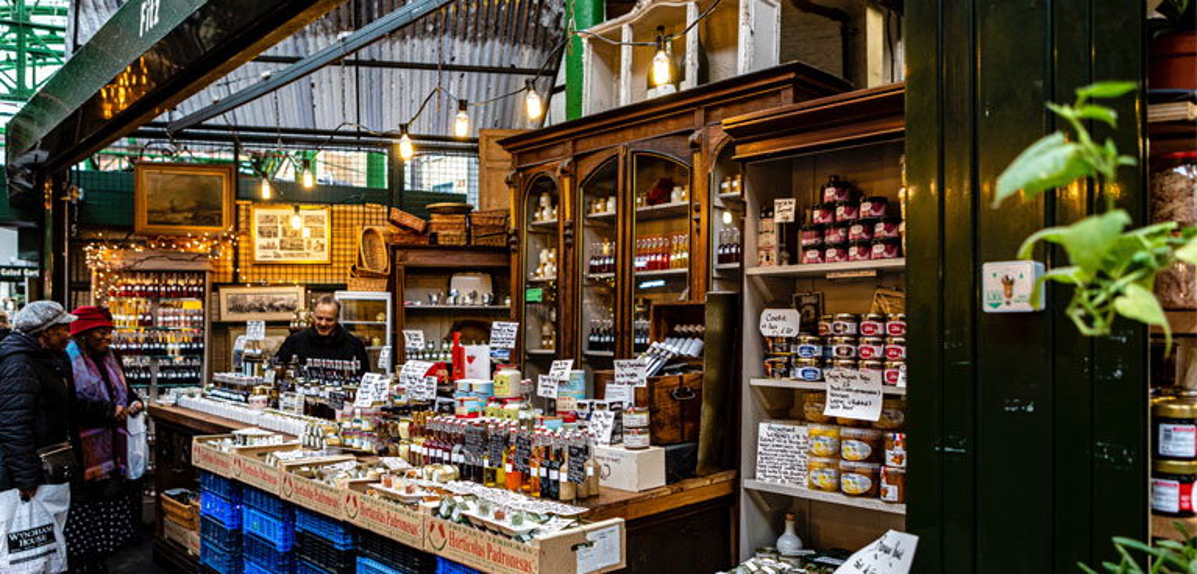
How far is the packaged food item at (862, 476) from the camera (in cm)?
297.3
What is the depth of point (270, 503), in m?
3.957
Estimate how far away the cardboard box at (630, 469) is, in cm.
311.3
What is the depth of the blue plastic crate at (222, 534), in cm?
445.9
